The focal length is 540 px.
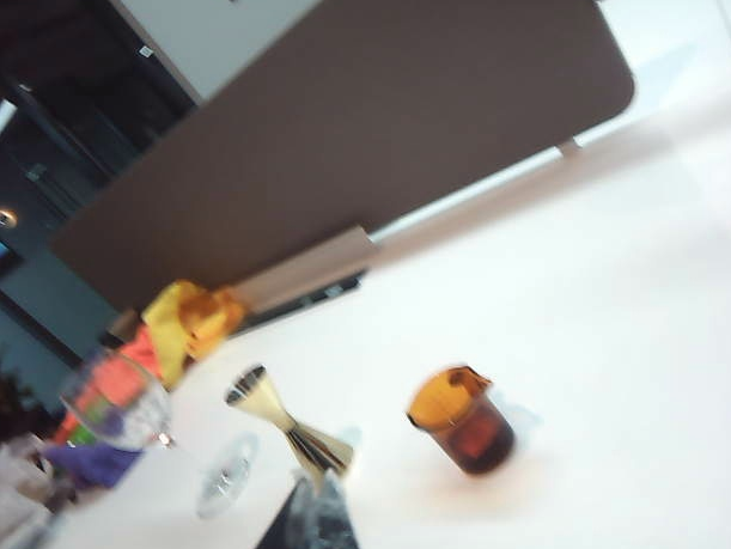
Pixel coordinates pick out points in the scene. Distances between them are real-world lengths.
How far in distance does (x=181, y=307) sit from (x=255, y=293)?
0.149 metres

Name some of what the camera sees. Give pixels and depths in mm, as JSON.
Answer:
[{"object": "jigger", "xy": [285, 425], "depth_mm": 482}]

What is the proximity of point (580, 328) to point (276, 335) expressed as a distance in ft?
1.755

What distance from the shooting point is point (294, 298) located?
95.9cm

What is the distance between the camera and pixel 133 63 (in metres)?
4.472

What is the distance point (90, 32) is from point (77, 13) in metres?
0.160

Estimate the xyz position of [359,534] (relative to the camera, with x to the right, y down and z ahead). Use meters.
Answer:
(-0.005, 0.204, 0.429)

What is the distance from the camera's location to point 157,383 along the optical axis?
0.574 m

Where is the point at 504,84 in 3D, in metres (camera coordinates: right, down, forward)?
(0.170, -0.233, 0.668)

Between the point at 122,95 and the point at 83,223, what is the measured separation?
3.923 meters

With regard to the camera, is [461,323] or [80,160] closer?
[461,323]

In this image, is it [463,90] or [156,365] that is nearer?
[463,90]

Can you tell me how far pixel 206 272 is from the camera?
1.100 metres

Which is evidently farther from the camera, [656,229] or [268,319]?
[268,319]

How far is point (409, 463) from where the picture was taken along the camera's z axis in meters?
0.453

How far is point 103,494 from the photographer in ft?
2.685

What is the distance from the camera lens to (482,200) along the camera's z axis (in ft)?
2.543

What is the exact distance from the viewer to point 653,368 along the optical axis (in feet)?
1.225
